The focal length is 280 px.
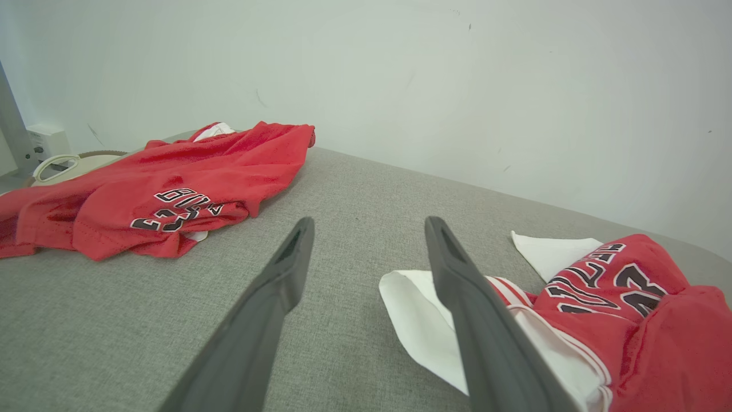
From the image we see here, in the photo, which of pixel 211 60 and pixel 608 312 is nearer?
pixel 608 312

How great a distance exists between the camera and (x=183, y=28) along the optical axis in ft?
1.701

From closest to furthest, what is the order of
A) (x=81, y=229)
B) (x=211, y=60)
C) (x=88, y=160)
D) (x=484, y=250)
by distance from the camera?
(x=81, y=229), (x=484, y=250), (x=211, y=60), (x=88, y=160)

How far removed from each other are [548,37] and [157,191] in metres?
0.625

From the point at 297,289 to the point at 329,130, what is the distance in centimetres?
54.5

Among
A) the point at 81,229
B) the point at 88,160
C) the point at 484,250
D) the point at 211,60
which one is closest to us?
the point at 81,229

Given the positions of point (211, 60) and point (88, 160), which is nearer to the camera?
point (211, 60)

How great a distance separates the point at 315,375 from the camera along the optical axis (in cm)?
16.4

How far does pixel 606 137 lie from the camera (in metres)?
0.538

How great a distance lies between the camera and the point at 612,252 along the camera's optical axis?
0.248 m

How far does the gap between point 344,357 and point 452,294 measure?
121 mm

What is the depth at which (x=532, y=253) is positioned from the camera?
0.942 ft

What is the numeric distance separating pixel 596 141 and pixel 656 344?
0.518 meters

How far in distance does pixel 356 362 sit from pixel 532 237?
25.3 cm

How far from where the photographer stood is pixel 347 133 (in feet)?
1.922

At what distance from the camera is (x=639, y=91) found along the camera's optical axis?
0.491 meters

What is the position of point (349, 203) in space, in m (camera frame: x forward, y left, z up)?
(0.302, 0.017, 0.016)

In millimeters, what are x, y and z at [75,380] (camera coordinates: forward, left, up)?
(138, 156, -88)

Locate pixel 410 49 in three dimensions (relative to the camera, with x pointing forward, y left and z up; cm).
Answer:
(50.3, -8.3, 31.1)

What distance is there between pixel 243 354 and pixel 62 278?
212 mm

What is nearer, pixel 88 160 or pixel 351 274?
pixel 351 274

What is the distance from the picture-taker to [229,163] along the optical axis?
288 mm

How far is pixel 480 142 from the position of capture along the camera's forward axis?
0.569 m
